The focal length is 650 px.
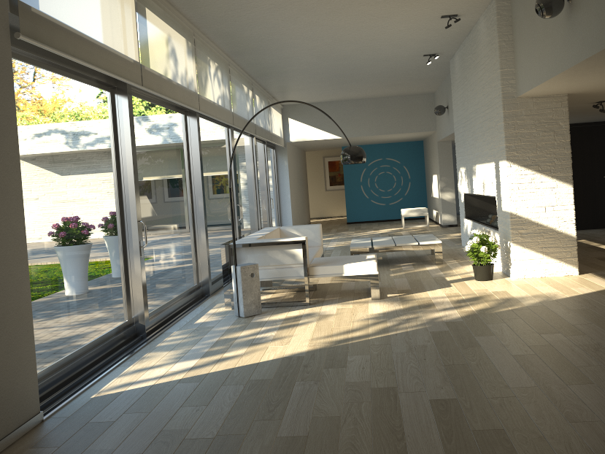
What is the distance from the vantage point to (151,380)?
4200 mm

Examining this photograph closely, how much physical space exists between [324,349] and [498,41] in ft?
13.4

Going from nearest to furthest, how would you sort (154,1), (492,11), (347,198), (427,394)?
(427,394) < (154,1) < (492,11) < (347,198)

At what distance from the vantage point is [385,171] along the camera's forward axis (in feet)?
59.3

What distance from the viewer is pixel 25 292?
349cm

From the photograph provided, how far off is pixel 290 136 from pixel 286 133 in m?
0.11

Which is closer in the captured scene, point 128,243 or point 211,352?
point 211,352

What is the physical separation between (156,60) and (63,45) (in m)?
1.87

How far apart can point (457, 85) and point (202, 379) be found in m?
7.22

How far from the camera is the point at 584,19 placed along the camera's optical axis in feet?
15.2

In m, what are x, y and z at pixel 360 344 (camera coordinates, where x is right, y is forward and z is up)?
(0.42, 4.68, -0.85)

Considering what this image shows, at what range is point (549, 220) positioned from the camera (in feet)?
22.6

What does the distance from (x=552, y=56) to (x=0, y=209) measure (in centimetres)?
449

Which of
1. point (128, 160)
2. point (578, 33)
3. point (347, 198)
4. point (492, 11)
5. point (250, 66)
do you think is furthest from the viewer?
point (347, 198)

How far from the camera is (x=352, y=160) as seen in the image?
22.4 feet

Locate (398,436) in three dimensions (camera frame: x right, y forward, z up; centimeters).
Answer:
(44, 299, -95)

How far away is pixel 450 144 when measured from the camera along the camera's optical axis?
47.5 ft

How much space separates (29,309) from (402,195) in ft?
49.9

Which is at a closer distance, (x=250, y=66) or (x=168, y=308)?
(x=168, y=308)

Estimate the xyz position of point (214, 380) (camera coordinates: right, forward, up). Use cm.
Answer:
(-55, 409, -95)

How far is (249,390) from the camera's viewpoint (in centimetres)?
383

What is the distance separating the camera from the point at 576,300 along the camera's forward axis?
18.5 ft

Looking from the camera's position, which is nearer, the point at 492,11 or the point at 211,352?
the point at 211,352
